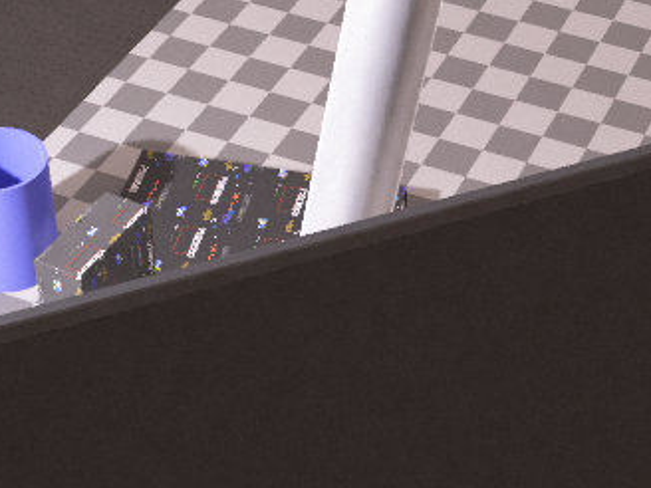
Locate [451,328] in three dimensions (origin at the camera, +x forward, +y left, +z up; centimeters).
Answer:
(83.2, -5.9, -4.0)

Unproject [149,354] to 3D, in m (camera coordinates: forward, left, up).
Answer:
(0.767, 0.075, -0.047)

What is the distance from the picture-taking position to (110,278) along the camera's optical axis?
1254 millimetres

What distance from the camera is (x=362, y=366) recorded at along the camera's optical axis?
2.703 ft

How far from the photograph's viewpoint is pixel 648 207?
0.834 m

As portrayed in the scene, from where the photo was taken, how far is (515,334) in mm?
853

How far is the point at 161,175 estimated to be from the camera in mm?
1554

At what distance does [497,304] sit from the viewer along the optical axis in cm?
83.4

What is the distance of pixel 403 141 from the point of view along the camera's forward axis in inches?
43.44

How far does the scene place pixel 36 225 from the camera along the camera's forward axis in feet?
4.744

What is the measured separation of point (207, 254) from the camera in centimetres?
147.4
